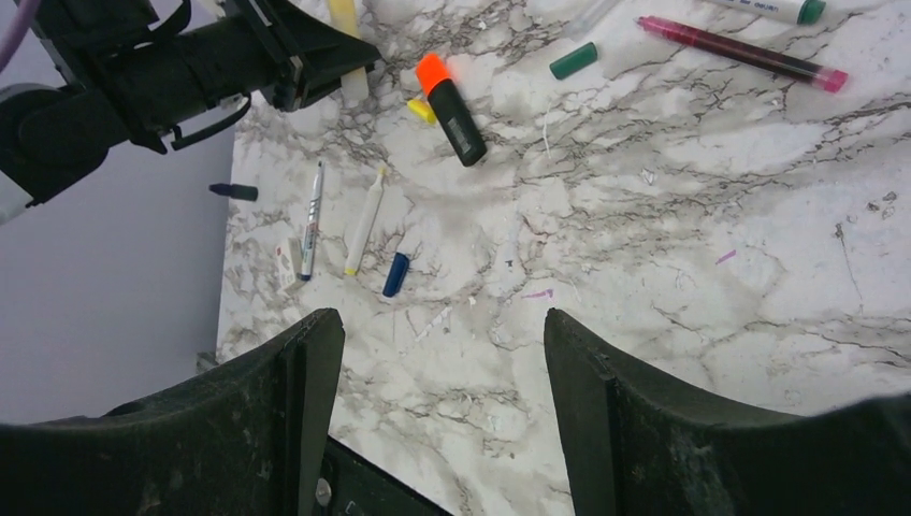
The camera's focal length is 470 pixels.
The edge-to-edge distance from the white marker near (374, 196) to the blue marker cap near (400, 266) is 52 millimeters.
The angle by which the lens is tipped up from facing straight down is 42°.
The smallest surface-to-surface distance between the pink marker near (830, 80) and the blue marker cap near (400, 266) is 252 millimeters.
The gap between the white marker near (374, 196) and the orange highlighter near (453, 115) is 88 millimeters.
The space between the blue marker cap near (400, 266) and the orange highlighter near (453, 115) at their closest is 104 millimeters.
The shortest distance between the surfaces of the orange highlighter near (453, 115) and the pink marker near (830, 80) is 131 millimeters.
